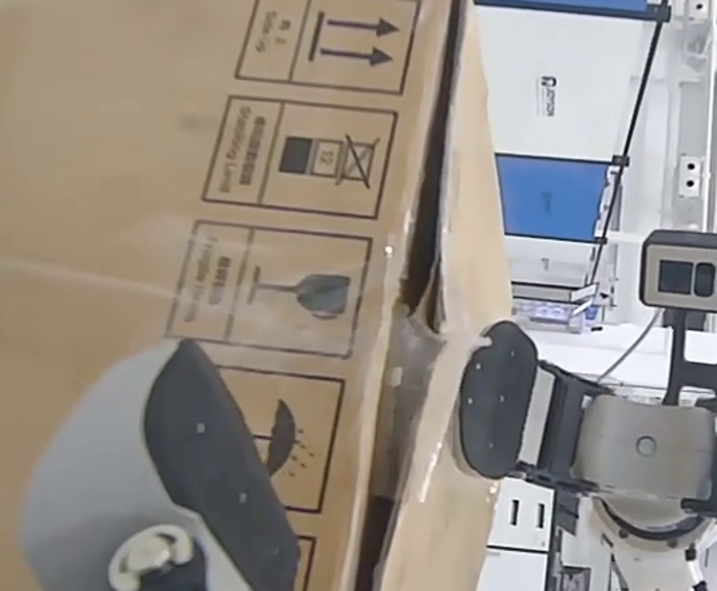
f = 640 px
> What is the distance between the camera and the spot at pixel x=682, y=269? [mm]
I'd estimate 284 millimeters.
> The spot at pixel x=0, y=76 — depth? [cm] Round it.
It's 23 centimeters away.
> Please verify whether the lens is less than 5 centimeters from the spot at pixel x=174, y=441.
no
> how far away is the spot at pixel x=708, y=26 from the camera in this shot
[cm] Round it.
About 521 centimeters.
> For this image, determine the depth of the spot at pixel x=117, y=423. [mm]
Approximately 98 millimeters.
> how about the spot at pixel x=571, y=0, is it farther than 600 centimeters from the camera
no
